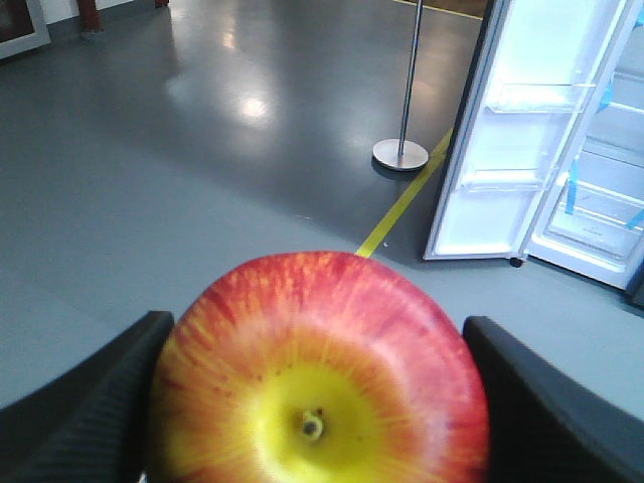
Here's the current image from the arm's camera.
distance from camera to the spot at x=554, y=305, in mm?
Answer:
I'd say 1729 millimeters.
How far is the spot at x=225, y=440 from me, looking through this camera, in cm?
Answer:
8.8 centimeters.
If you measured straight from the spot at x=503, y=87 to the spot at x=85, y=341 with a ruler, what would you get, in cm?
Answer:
Straight line: 142.6 centimeters.
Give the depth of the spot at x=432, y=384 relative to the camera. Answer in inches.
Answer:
It's about 3.7 inches away.
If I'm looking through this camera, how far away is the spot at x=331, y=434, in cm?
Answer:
Depth: 9.2 centimeters.
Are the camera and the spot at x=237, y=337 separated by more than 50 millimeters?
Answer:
Yes
